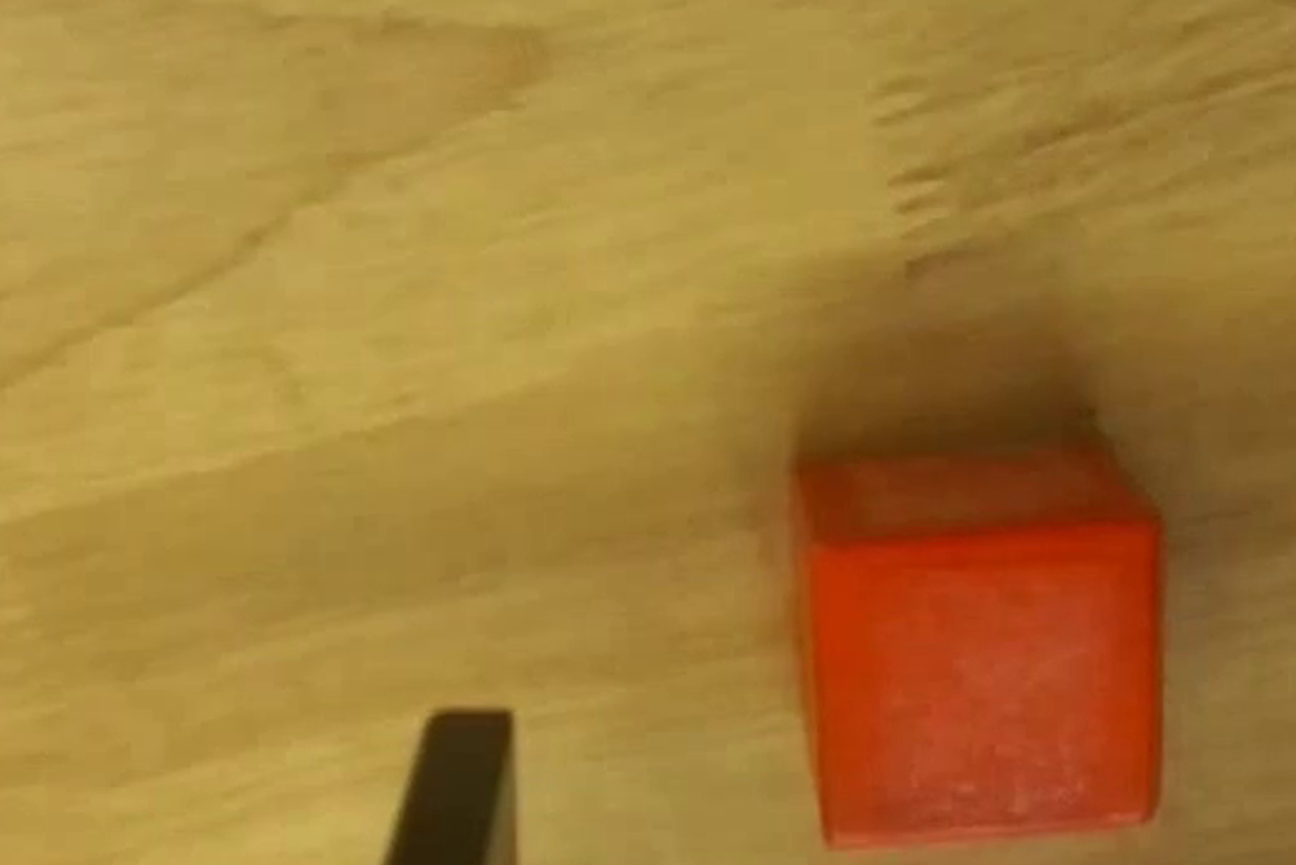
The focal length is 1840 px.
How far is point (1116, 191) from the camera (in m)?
0.205
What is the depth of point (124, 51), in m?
0.199
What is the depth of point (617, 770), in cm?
23.2
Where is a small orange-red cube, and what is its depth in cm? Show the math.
Position in the image: (976, 555)
Edge pixels: (972, 458), (996, 836)
Apparent size = sqrt((996 - 972)^2 + (836 - 458)^2) = 379 px
True size: about 4.2 cm
Depth = focal length * true size / apparent size = 1840 * 4.2 / 379 = 20.4 cm
